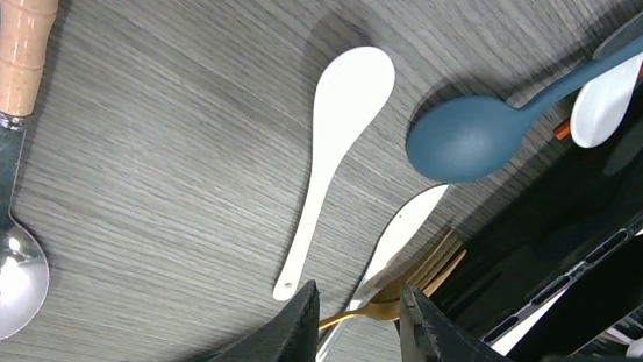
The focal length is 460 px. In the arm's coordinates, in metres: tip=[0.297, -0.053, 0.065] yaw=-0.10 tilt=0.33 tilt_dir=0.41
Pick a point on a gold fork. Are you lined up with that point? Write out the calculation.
Gold fork: at (383, 311)
Going straight down, the gripper lands at: (326, 197)
Gap right in the picture ~ 0.021 m
Gap up in the picture ~ -0.062 m
Picture right, in the arm's axes = (cos(yaw), sin(yaw)) = (cos(-0.10), sin(-0.10)) = (0.995, -0.100)
Picture up, in the arm's axes = (-sin(yaw), cos(yaw)) = (0.100, 0.995)
Move = gap right * picture right + gap up * picture up = 0.021 * (0.995, -0.100) + (-0.062) * (0.100, 0.995) = (0.015, -0.064) m
Goal = tip + move = (0.297, -0.053) + (0.015, -0.064) = (0.312, -0.117) m
Length of the move = sqrt(0.015**2 + (-0.064)**2) = 0.066 m
Lined up (within 0.02 m)? 0.066 >= 0.02, so no
